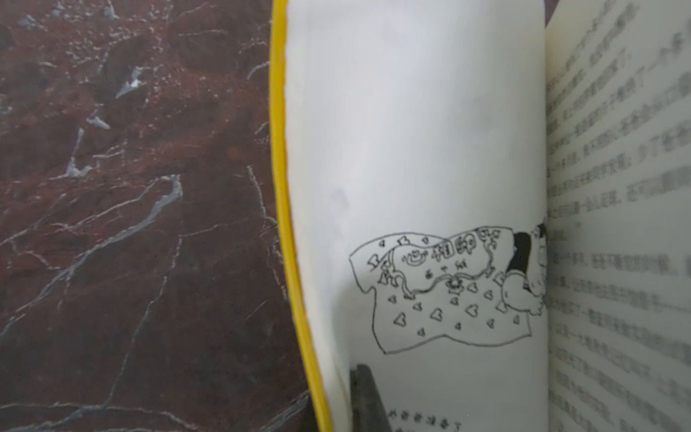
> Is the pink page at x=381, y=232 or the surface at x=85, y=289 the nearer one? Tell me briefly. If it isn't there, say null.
null
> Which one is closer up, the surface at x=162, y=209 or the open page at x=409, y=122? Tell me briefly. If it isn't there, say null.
Should be the open page at x=409, y=122.
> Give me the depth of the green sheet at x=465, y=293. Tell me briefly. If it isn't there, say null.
null
